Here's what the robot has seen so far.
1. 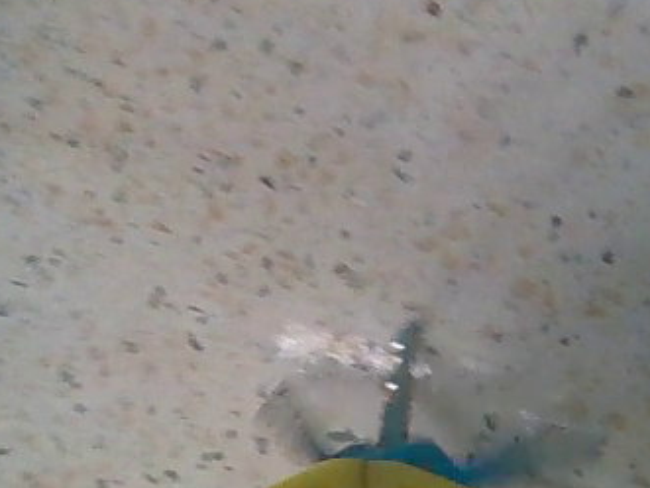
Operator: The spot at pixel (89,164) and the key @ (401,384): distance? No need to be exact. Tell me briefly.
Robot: I get 8cm.
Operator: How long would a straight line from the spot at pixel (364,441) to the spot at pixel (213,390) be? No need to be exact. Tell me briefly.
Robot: I get 3cm.
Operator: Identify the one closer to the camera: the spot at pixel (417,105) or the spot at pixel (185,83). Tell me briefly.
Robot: The spot at pixel (417,105) is nearer.
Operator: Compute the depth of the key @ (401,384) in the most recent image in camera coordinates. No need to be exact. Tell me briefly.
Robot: Around 13cm.
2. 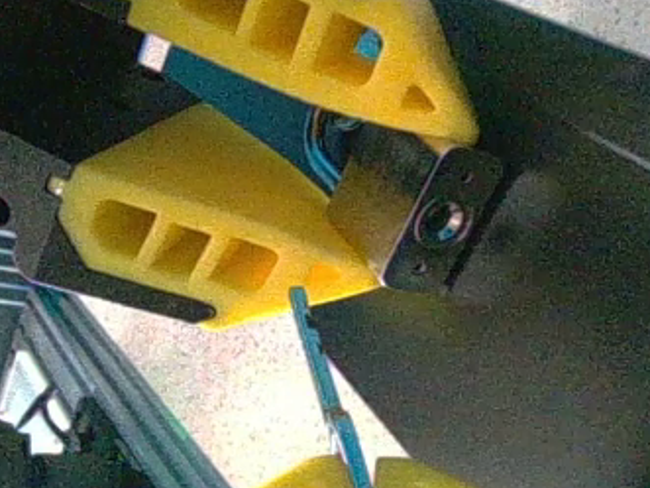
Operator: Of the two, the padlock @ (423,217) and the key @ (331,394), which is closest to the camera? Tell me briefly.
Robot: The key sits closer.
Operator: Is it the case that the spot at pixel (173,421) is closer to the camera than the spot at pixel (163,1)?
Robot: No
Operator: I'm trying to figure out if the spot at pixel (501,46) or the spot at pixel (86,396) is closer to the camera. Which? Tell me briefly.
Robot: It looks like the spot at pixel (501,46) is nearer.
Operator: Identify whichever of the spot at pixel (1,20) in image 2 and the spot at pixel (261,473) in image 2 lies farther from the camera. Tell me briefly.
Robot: The spot at pixel (261,473) in image 2 is deeper.
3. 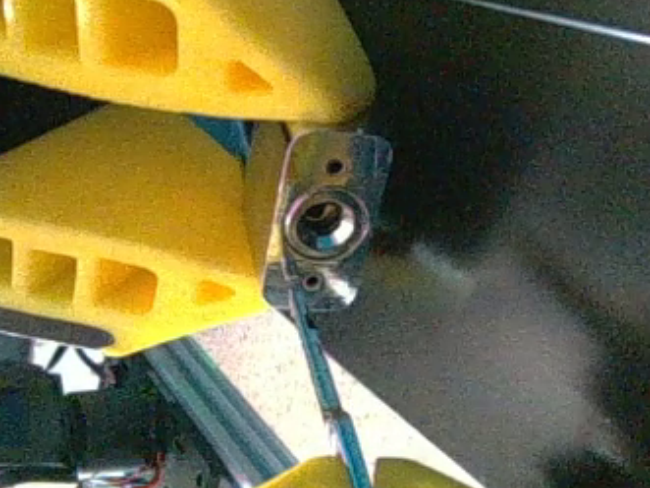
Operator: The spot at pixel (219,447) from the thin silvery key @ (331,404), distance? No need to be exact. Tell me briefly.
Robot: Just about 46cm.
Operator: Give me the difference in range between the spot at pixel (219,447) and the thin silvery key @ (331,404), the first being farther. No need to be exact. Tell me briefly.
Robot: By about 44cm.
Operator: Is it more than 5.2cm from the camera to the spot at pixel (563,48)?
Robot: Yes
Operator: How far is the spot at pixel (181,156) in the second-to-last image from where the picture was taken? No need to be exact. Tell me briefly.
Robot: Around 15cm.
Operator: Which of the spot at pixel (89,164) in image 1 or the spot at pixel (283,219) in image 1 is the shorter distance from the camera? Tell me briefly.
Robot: Pretty sure it's the spot at pixel (283,219) in image 1.
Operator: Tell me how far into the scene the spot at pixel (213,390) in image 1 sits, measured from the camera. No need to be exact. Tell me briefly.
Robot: It's about 15cm away.
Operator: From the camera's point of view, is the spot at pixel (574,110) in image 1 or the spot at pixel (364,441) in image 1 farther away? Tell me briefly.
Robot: It's the spot at pixel (364,441) in image 1.
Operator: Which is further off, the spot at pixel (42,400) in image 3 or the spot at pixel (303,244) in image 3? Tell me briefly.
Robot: The spot at pixel (42,400) in image 3 lies farther out.
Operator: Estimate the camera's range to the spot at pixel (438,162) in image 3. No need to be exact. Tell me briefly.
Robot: 12cm or so.
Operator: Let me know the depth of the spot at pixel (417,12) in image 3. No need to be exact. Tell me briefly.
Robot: Depth: 12cm.
